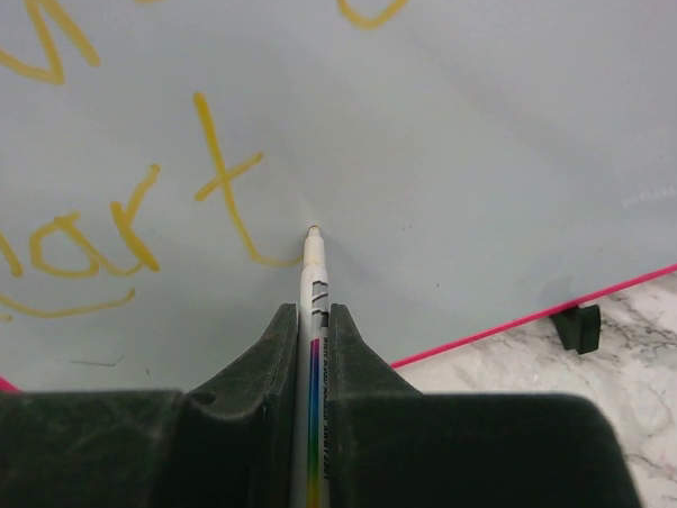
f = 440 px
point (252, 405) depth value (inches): 2.8
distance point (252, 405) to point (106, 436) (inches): 1.6
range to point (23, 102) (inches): 5.1
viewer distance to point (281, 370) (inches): 3.6
